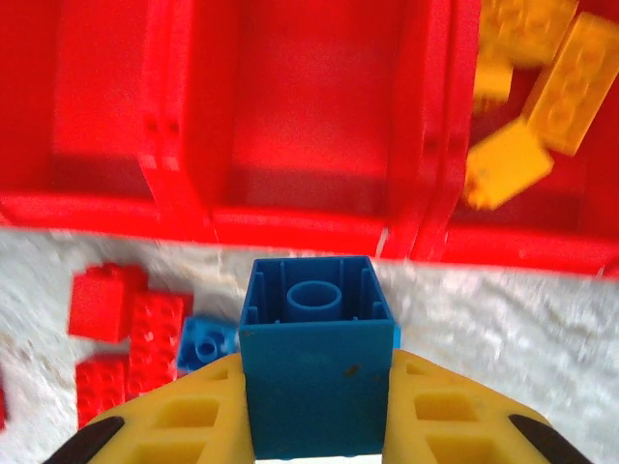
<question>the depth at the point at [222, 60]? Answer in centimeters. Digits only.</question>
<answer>20.8</answer>
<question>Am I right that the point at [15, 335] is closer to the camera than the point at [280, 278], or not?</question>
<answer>No.</answer>
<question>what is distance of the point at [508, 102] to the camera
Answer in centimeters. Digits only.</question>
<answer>23.1</answer>
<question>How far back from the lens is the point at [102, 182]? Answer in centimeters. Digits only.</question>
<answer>24.7</answer>
